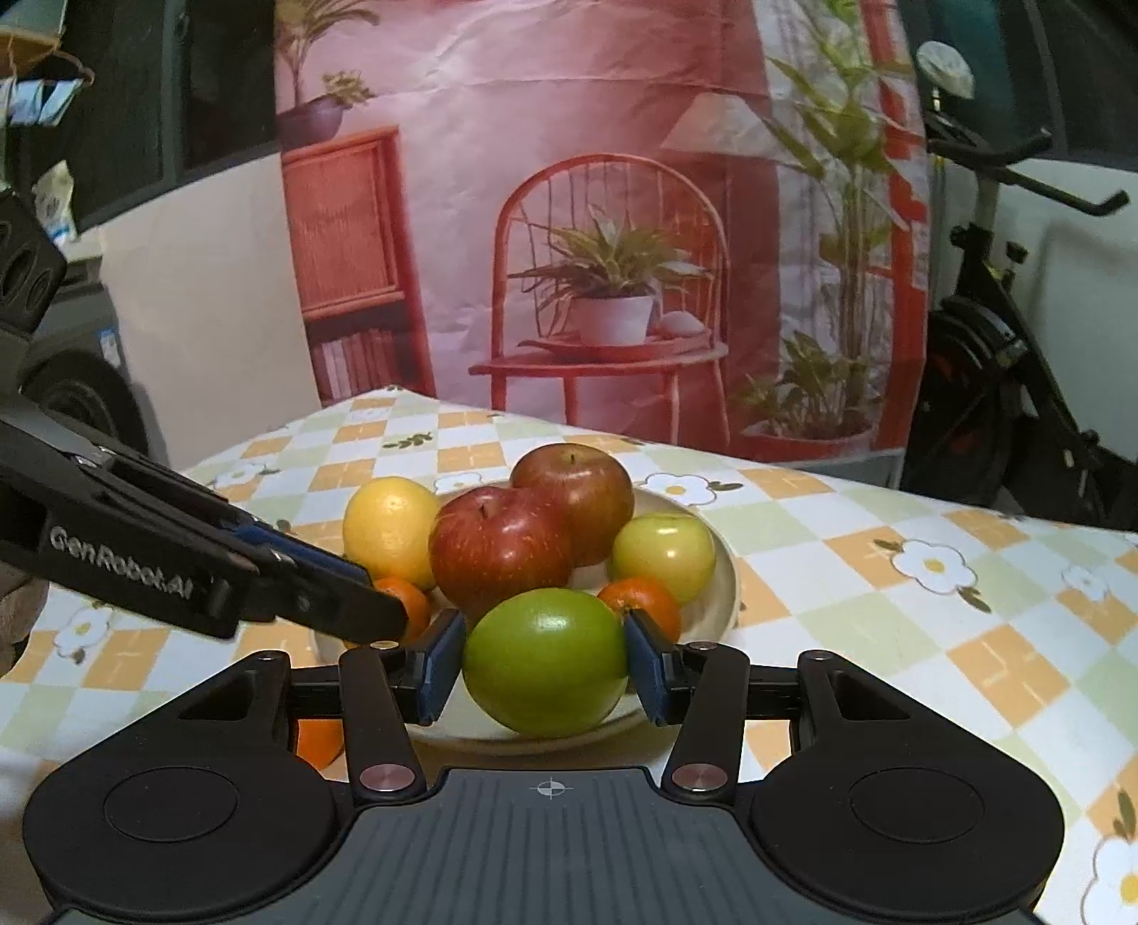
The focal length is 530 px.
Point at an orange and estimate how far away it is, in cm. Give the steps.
Pixel: (626, 595)
Edge pixels: (611, 583), (681, 620)
Size in pixels = sqrt((681 - 611)^2 + (620 - 583)^2) = 79 px
Physical size: about 3.1 cm
Distance = focal length * physical size / size in pixels = 530 * 3.1 / 79 = 20.8 cm
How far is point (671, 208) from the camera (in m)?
0.780
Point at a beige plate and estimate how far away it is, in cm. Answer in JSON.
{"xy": [464, 727], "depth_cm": 16.4}
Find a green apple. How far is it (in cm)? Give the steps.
Pixel: (666, 547)
Edge pixels: (618, 533), (713, 571)
Size in pixels = sqrt((713 - 618)^2 + (571 - 533)^2) = 102 px
Physical size: about 4.5 cm
Distance = focal length * physical size / size in pixels = 530 * 4.5 / 102 = 23.4 cm
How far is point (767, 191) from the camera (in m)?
0.770
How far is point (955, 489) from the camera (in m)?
0.960
